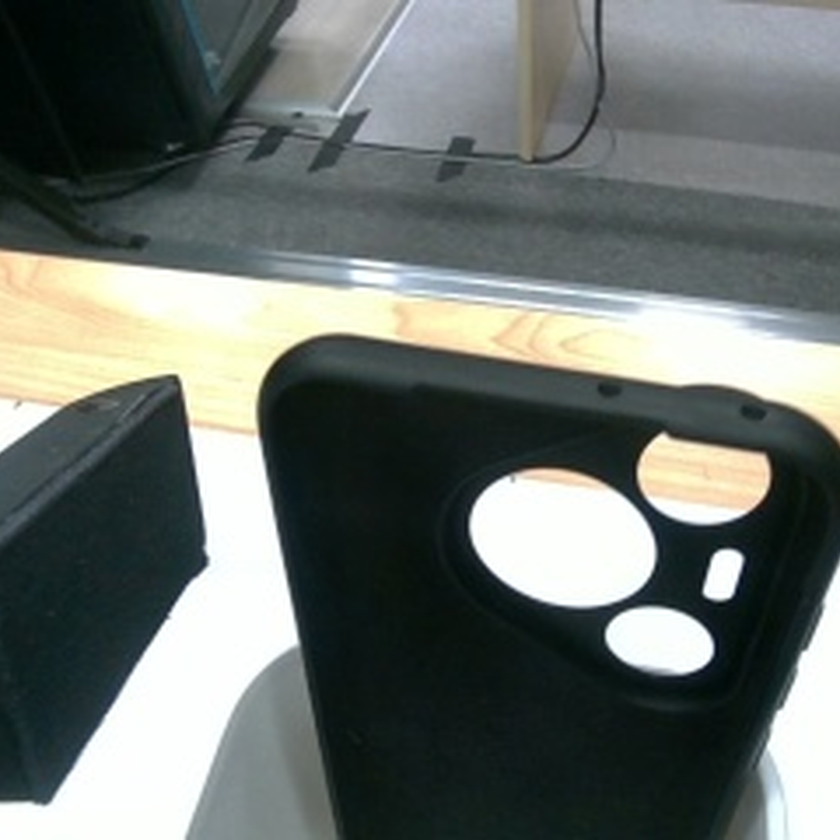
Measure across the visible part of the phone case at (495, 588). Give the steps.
Real size: about 7.8 cm
Edges: (292, 588), (824, 588)
Size in the image = 824 - 292 = 532 px
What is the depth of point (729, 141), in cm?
155.7
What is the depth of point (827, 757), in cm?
21.9
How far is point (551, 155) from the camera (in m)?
1.542
